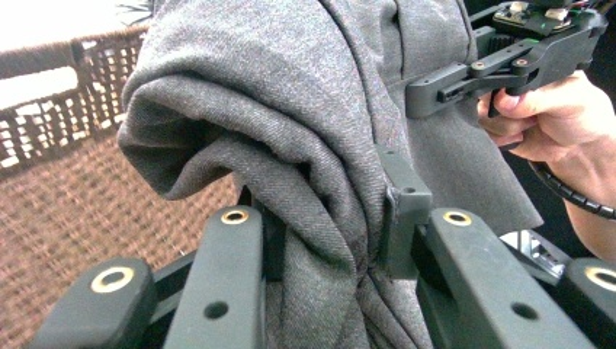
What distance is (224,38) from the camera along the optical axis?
0.076 metres

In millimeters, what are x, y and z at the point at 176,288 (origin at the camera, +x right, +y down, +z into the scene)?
(-30, 26, 71)

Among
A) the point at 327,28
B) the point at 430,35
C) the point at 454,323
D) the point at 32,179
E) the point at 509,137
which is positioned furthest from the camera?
the point at 32,179

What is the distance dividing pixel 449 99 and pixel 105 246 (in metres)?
0.316

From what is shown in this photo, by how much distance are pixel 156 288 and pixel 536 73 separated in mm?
221

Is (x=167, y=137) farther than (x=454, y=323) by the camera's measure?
Yes

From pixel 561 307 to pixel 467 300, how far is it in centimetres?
2.0

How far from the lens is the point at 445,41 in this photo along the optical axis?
7.29 inches

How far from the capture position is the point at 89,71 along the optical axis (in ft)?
1.065

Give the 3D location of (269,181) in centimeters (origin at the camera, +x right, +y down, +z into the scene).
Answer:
(-1.0, 0.2, 7.9)

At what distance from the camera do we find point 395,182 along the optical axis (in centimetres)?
8.5

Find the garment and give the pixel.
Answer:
(320, 146)

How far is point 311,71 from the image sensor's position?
3.14 inches

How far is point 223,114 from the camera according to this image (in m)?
0.074

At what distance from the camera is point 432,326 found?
7.1 cm

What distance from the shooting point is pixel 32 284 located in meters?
0.256

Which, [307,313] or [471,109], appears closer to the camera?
[307,313]

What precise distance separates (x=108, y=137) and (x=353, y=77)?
38.0 cm
